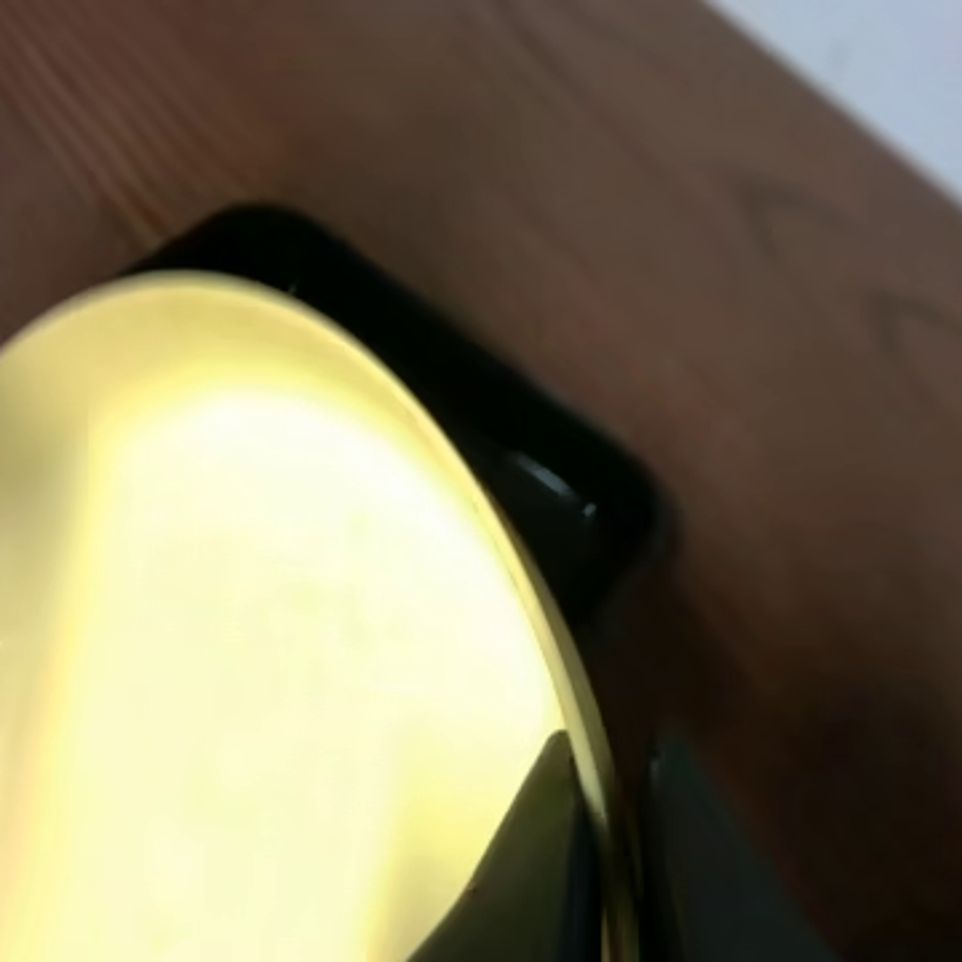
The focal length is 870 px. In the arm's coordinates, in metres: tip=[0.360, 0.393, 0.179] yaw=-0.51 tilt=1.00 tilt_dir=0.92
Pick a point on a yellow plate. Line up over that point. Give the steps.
Yellow plate: pixel (188, 685)
Where the gripper would land: (591, 795)
Gap right in the picture: about -0.055 m
Gap up in the picture: about 0.022 m
Picture right, in the arm's axes = (cos(yaw), sin(yaw)) = (cos(-0.51), sin(-0.51)) = (0.873, -0.488)
Picture up, in the arm's axes = (-sin(yaw), cos(yaw)) = (0.488, 0.873)
Move = gap right * picture right + gap up * picture up = -0.055 * (0.873, -0.488) + 0.022 * (0.488, 0.873) = (-0.037, 0.046) m
Goal = tip + move = (0.360, 0.393) + (-0.037, 0.046) = (0.323, 0.439) m
Length of the move = sqrt((-0.037)^2 + 0.046^2) = 0.059 m
Lined up to begin with (within 0.02 m)? 0.059 >= 0.02, so no
